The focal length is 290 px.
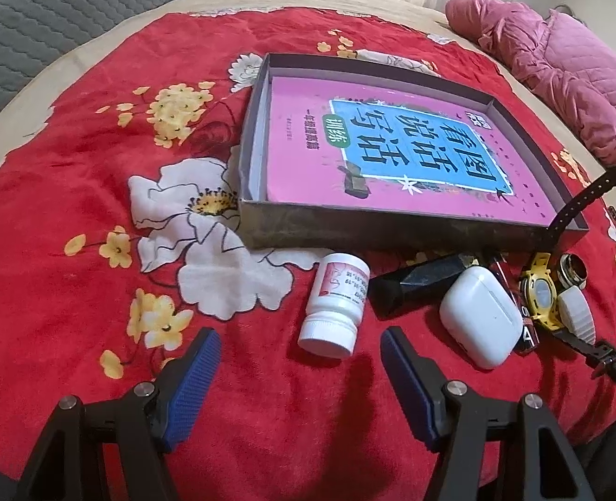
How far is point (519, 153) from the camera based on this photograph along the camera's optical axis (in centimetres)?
25.7

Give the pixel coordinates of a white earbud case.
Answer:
(479, 324)

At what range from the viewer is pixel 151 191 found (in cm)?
15.4

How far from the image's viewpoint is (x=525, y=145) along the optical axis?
9.77 inches

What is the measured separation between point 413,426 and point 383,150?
0.660 ft

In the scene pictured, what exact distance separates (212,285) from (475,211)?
19.5 cm

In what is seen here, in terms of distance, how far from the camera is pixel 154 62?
0.286 m

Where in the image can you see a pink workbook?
(301,150)

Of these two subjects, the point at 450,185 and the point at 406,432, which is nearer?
the point at 406,432

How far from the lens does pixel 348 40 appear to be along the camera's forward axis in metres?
0.366

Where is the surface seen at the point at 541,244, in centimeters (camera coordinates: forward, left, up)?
(17.1, -18.6, 0.6)

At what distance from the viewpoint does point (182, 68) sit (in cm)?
27.1

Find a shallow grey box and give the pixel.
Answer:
[254,191]

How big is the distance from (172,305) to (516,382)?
204 millimetres

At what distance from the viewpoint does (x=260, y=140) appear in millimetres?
197

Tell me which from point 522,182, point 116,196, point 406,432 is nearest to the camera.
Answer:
point 406,432

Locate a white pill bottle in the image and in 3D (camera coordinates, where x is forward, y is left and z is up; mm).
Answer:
(336, 311), at (125, -13, -27)

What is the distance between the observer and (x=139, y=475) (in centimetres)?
4.0

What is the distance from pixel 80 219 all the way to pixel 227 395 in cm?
15.0

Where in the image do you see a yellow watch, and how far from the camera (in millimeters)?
[537,298], 159 millimeters

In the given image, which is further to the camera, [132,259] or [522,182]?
[522,182]

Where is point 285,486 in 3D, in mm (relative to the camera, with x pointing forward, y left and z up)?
(93, 9, -103)
